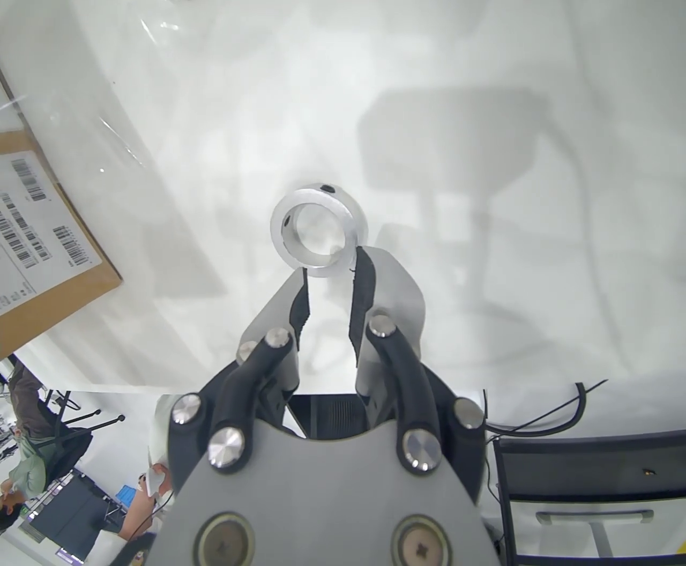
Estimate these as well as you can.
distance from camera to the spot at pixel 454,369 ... 16 cm
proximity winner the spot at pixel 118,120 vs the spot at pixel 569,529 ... the spot at pixel 118,120
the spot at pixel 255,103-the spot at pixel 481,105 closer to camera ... the spot at pixel 481,105
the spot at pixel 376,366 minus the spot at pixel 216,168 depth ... -7 cm
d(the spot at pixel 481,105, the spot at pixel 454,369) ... 15 cm
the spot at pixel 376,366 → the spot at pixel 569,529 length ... 183 cm
